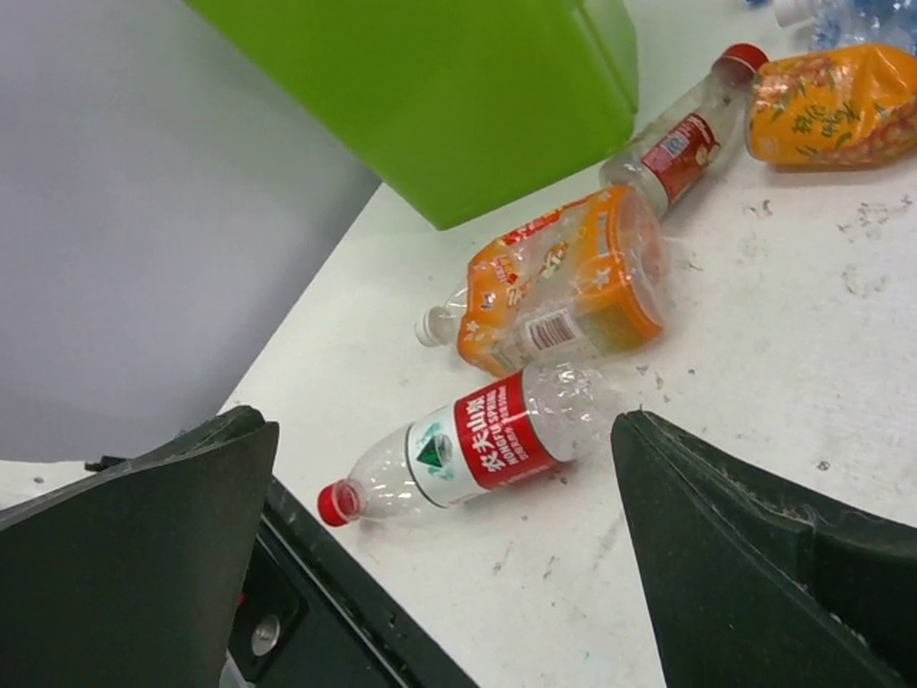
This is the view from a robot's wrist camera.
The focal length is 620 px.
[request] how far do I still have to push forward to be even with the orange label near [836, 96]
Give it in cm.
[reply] 26.0
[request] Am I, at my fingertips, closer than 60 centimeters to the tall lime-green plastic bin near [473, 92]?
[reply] Yep.
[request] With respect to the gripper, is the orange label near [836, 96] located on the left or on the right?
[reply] right
